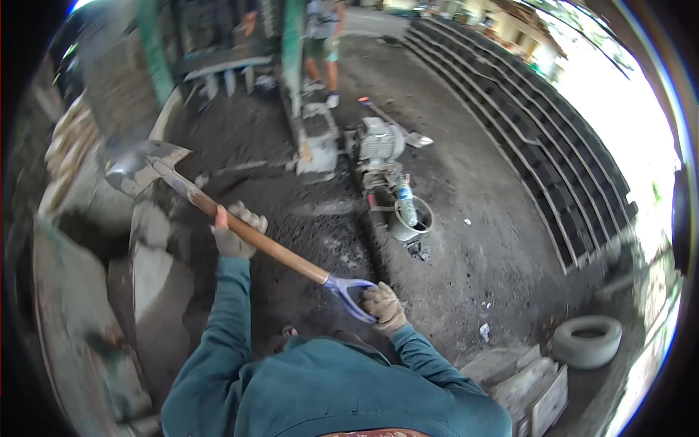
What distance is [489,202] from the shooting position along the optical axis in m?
1.764

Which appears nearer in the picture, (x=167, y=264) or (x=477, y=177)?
(x=167, y=264)

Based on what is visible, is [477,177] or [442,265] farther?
[477,177]

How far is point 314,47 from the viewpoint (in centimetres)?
168.2

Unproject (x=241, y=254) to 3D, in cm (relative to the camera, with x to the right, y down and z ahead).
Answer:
(-23.8, 7.7, 46.3)

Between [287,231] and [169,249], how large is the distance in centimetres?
83.8

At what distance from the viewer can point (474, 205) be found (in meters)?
1.732

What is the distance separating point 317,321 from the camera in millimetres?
1289

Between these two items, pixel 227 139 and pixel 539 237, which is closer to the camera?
pixel 227 139

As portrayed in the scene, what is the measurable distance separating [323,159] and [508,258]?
5.686 feet

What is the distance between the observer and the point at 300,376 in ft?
0.775

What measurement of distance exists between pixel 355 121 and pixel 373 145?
2.839 ft

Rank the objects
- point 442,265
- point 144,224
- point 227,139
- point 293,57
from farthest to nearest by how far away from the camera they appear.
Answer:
point 442,265, point 144,224, point 293,57, point 227,139

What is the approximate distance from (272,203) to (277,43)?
1.084 m

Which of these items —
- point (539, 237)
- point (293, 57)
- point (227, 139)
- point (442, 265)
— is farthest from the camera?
point (539, 237)

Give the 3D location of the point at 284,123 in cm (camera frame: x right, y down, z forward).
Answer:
(-24.4, -37.7, 79.2)

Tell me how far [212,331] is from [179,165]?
61.5cm

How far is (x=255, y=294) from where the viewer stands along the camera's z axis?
139.6 centimetres

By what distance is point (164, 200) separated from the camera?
122.6 cm

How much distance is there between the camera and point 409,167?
5.964ft

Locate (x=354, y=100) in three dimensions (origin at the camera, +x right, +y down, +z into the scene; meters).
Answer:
(0.081, -1.317, 2.214)

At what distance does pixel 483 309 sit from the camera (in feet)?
4.184

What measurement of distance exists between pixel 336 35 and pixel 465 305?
2.539 metres
